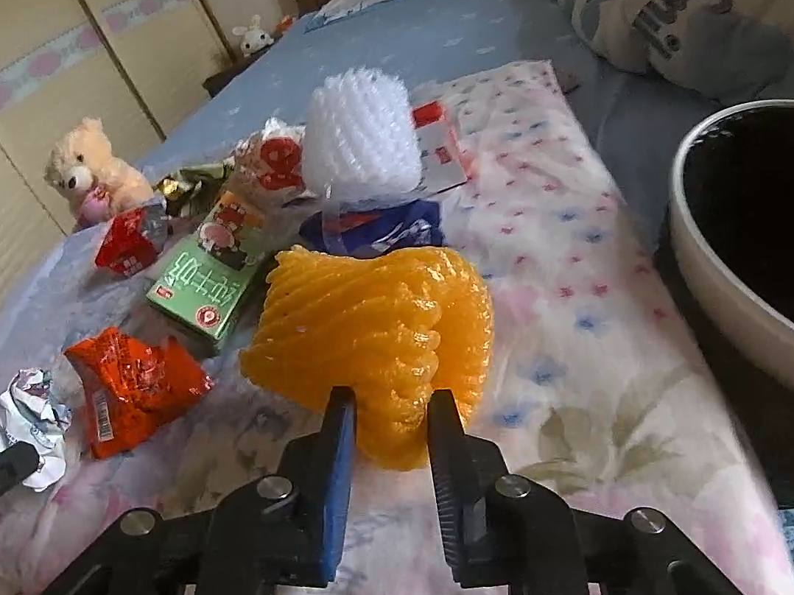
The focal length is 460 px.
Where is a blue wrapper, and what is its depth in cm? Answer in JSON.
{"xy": [378, 228], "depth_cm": 20.8}
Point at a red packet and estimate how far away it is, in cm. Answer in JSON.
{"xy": [131, 247], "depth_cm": 37.7}
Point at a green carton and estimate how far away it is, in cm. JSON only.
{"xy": [216, 272], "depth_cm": 24.4}
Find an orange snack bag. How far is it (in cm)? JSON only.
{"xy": [131, 383], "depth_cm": 21.8}
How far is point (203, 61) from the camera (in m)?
2.205
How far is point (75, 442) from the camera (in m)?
0.227
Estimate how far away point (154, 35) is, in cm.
184.6
